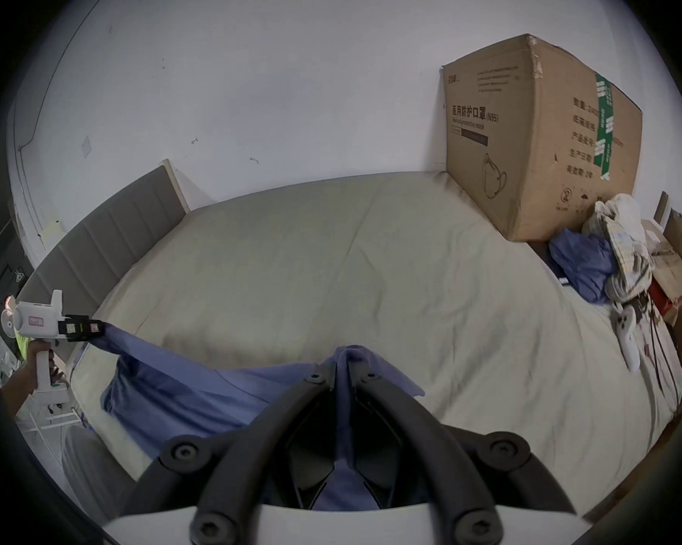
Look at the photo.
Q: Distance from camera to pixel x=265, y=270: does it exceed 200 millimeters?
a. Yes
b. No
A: a.
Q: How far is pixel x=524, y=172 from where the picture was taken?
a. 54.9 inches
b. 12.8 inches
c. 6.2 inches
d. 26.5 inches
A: b.
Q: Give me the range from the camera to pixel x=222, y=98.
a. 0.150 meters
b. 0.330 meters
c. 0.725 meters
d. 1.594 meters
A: c.
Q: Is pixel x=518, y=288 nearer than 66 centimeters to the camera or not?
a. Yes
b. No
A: a.
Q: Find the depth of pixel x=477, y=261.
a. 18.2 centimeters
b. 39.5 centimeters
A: b.
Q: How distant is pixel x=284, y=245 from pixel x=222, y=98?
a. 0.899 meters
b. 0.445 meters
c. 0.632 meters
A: a.
